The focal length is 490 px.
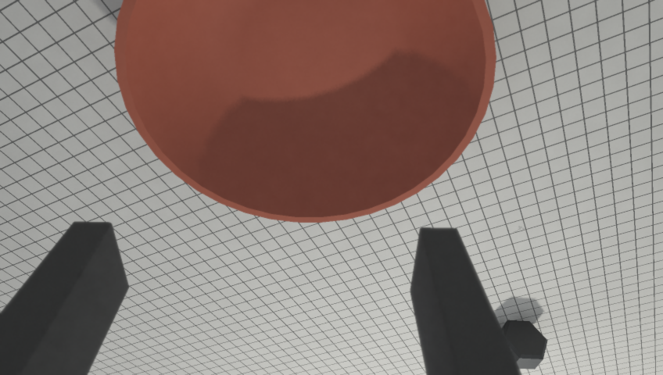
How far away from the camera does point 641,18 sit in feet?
0.550

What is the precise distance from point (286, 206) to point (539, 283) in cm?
16.5

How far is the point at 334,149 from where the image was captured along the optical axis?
19.2cm

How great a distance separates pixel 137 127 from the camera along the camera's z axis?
158 millimetres

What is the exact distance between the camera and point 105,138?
0.652 feet

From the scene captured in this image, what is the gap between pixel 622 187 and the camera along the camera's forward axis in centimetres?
22.3

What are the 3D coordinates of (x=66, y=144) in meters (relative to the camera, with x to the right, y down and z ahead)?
(-0.109, -0.018, 0.201)

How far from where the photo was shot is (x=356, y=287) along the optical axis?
27.2 centimetres

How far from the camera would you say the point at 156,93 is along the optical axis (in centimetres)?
15.9

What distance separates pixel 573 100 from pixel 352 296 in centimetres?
15.4

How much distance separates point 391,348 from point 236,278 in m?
0.120

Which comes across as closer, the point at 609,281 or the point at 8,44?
the point at 8,44

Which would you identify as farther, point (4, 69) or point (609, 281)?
point (609, 281)

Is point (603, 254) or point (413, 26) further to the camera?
point (603, 254)

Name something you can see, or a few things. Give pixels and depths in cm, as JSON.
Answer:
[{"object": "bowl", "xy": [306, 97], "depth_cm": 18.2}, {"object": "bolt", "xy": [525, 343], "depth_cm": 28.6}]

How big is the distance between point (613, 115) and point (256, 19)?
0.473ft

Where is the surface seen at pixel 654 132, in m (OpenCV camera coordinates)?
(0.134, -0.023, 0.202)

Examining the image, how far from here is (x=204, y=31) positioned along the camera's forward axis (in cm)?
16.1
